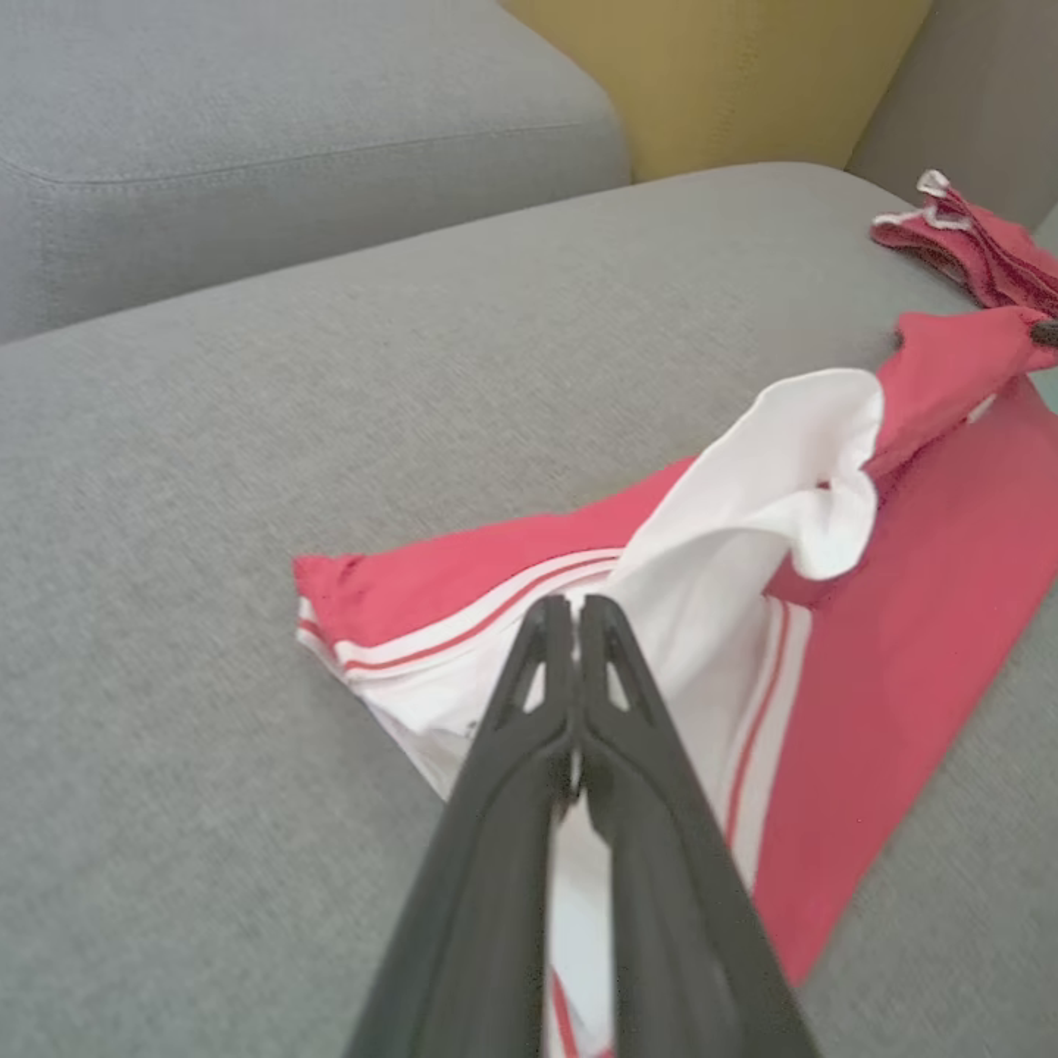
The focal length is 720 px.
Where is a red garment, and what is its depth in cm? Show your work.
Location: (977, 247)
Endpoints: (976, 297), (1021, 226)
Size in the image = √((1021 - 976)² + (297 - 226)²) = 84 px
Real size ≈ 5.4 cm
Depth = focal length · real size / size in the image = 720 · 5.4 / 84 = 46.3 cm
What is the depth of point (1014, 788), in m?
0.275
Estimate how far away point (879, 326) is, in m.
0.441
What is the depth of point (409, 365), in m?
0.318
